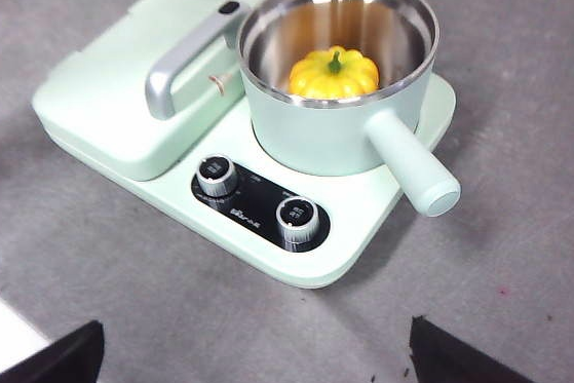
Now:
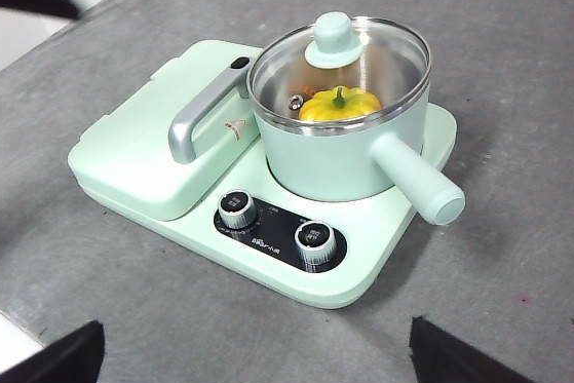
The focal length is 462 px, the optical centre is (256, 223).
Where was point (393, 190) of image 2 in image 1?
[383, 169]
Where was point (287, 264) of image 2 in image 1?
[266, 240]
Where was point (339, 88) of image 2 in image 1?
[336, 51]
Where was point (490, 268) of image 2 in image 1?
[472, 256]
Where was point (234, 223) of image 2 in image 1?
[213, 190]
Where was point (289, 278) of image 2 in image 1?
[267, 256]
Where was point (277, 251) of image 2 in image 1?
[257, 225]
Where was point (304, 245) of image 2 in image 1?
[286, 223]
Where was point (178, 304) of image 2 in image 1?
[148, 269]
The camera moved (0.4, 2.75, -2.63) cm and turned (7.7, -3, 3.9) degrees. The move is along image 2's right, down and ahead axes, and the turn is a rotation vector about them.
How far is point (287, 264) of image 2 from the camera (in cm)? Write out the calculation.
In image 1: (266, 240)
Lens distortion: small
Without the rotation = (266, 240) rotated by (-7.7, 3, -3.9) degrees = (294, 301)
Parallax in y = 301 - 264 = 37 px
Pixels from centre = 301 - 223 = 78 px
Depth = (focal length × move down - pixels from centre × move ahead) / parallax = (462 × 2.75 - 78 × (-2.63)) / 37 = (1270.5 - (-205.14)) / 37 = 1475.64 / 37 = 39.9 cm
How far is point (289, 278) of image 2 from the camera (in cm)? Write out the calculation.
In image 1: (267, 256)
Lens distortion: small
Without the rotation = (267, 256) rotated by (-7.7, 3, -3.9) degrees = (296, 318)
Parallax in y = 318 - 278 = 40 px
Pixels from centre = 318 - 223 = 95 px
Depth = (focal length × move down - pixels from centre × move ahead) / parallax = (462 × 2.75 - 95 × (-2.63)) / 40 = (1270.5 - (-249.85)) / 40 = 1520.35 / 40 = 38.0 cm
